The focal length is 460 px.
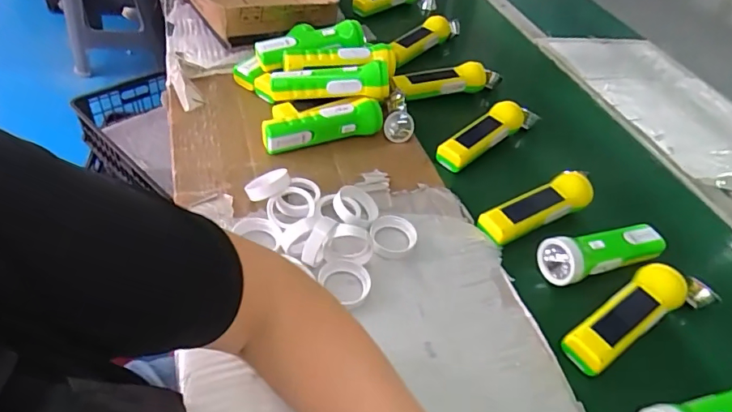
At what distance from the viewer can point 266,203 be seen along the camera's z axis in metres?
0.51

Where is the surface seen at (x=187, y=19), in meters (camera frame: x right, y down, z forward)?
(-0.267, -0.277, 0.693)

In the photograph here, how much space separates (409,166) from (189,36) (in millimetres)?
375

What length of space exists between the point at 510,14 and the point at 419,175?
1.589 ft

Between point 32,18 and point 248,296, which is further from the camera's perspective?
point 32,18

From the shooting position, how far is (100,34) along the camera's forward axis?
1.39 metres

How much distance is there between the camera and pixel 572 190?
564 mm

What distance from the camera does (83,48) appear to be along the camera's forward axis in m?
1.29

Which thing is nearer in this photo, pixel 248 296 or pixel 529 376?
pixel 248 296

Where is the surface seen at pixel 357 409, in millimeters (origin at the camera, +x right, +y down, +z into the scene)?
(-6, 132, 300)

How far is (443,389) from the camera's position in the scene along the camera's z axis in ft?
1.37

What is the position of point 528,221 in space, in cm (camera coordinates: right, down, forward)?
(18.6, 1.7, 53.0)

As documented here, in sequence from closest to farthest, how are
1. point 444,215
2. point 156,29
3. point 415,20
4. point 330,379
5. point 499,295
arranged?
point 330,379 → point 499,295 → point 444,215 → point 415,20 → point 156,29

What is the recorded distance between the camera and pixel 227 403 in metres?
0.38

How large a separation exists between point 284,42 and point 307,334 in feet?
1.39

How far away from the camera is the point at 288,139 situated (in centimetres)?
57.5

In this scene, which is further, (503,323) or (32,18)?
(32,18)

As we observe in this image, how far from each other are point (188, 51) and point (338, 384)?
54.8cm

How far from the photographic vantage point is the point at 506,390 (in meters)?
0.42

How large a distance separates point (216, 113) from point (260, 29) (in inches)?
6.31

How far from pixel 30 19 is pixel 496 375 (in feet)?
5.70

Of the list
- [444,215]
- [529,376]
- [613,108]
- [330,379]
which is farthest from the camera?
[613,108]

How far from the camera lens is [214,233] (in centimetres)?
29.0
